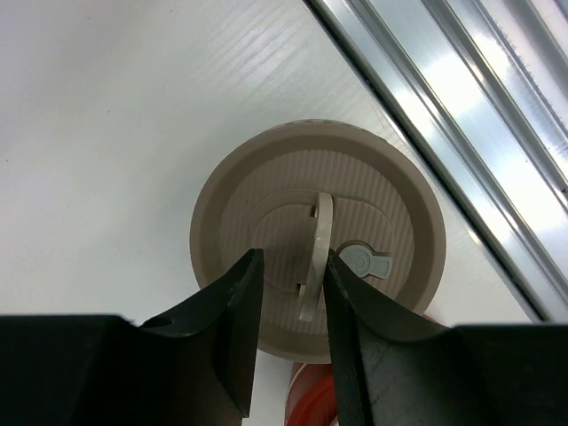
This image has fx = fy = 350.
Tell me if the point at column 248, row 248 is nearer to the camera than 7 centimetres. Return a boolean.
False
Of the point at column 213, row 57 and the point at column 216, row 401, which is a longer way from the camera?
The point at column 213, row 57
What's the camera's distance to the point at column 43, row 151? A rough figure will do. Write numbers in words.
Twenty-two centimetres
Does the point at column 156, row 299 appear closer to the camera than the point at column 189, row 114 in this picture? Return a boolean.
False
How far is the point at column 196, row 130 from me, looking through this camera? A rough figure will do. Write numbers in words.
Twenty-one centimetres
